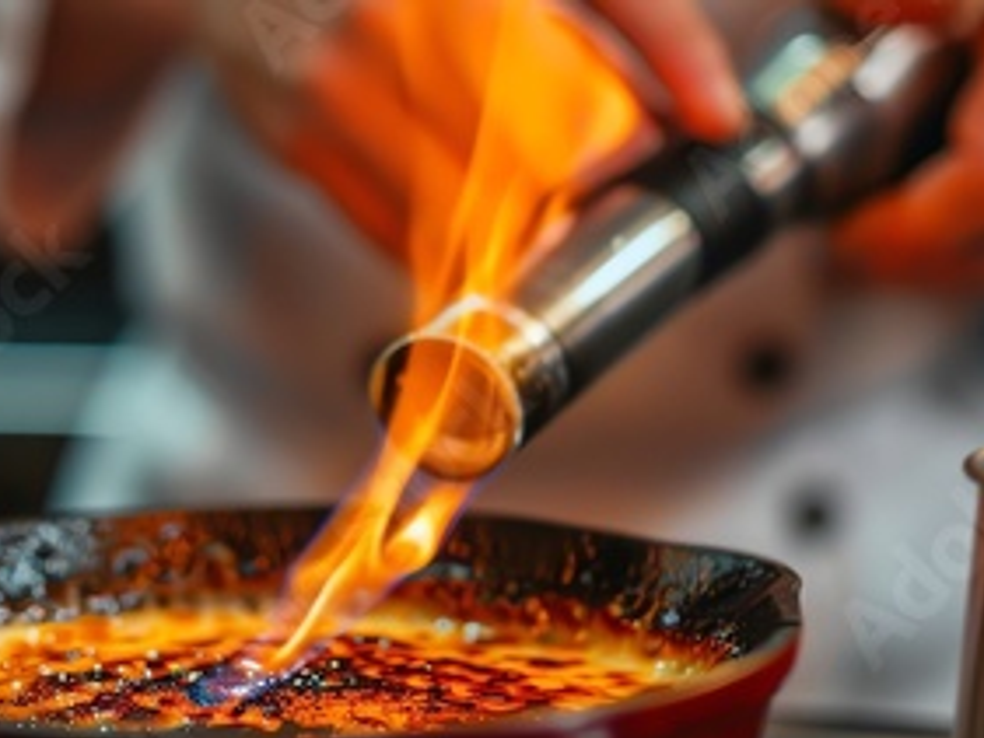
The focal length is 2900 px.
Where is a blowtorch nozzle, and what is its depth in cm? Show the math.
Pixel: (667, 236)
Edge pixels: (400, 438), (947, 40)
Size in the image = √((947 - 400)² + (438 - 40)²) = 676 px
Real size ≈ 12.4 cm
Distance from the camera = focal length · real size / size in the image = 2900 · 12.4 / 676 = 53.2 cm
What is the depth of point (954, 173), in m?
0.601
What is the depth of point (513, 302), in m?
0.502
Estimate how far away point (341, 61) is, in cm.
61.8
